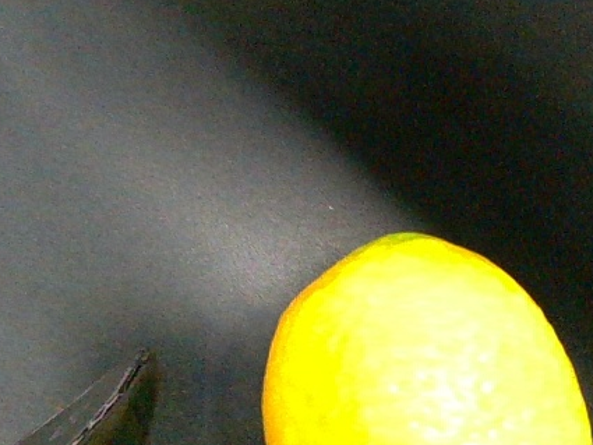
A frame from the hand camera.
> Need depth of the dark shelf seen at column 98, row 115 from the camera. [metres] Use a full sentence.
Looking through the camera, the dark shelf seen at column 98, row 115 is about 0.153 metres away.
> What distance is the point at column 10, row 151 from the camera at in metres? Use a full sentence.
The point at column 10, row 151 sits 0.149 metres from the camera.
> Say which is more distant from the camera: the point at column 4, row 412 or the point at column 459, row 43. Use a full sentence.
Comparing the point at column 4, row 412 with the point at column 459, row 43, the object at greater depth is the point at column 459, row 43.
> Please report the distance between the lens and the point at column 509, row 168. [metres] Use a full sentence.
The distance from the camera to the point at column 509, row 168 comes out to 0.151 metres.
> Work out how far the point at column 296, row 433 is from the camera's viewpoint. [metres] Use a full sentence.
The z-distance from the camera to the point at column 296, row 433 is 0.084 metres.
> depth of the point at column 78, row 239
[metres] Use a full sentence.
The point at column 78, row 239 sits 0.145 metres from the camera.
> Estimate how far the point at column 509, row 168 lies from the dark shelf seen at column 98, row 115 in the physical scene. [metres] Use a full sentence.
The dark shelf seen at column 98, row 115 and the point at column 509, row 168 are 0.113 metres apart.
